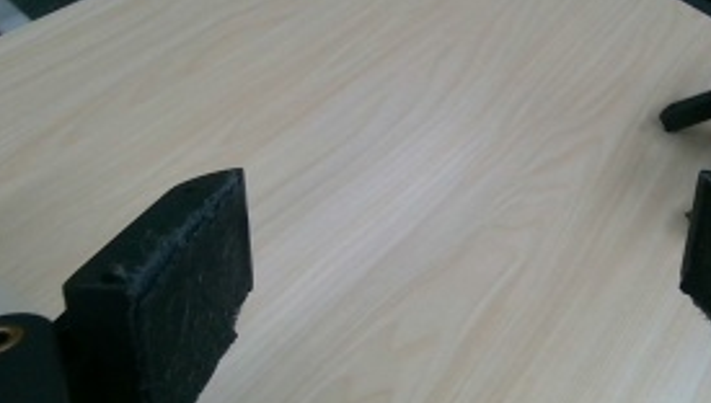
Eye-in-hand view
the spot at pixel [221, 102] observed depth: 39.7 cm
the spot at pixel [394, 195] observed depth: 36.4 cm
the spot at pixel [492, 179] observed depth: 37.4 cm
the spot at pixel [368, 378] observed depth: 30.3 cm
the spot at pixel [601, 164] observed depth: 38.6 cm
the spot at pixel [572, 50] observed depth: 44.7 cm
